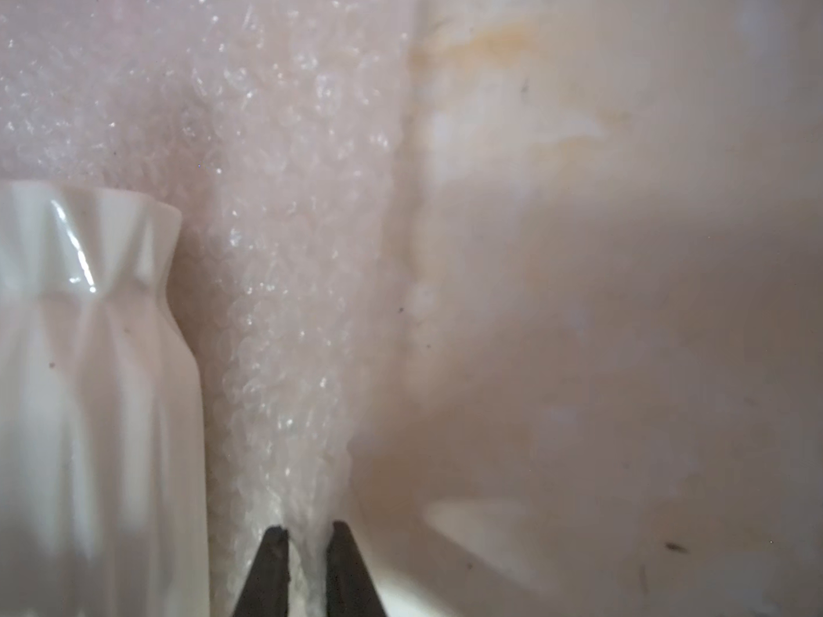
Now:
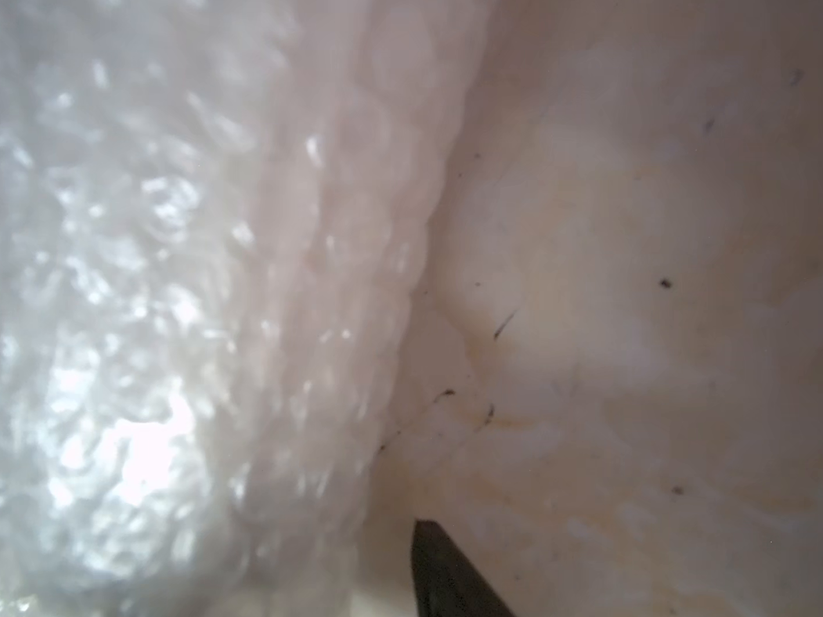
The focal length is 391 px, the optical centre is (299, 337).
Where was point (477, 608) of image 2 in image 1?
on the gripper
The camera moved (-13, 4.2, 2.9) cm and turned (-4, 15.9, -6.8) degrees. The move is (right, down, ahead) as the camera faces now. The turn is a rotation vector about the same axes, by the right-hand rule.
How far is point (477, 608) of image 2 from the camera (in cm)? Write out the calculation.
In image 1: it moves with the camera, so can't triangulate
Depth by eye: about 6.8 cm
